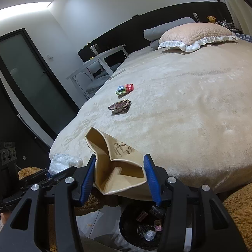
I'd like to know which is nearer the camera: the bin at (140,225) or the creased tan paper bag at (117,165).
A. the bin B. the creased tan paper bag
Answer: B
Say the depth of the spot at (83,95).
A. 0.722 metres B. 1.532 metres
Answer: B
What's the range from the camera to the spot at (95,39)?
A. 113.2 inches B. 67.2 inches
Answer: B
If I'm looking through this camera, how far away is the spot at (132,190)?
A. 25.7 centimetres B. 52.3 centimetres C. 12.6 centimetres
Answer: A
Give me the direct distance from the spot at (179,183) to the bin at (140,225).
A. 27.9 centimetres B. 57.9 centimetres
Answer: B
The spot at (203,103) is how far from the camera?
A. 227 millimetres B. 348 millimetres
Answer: A
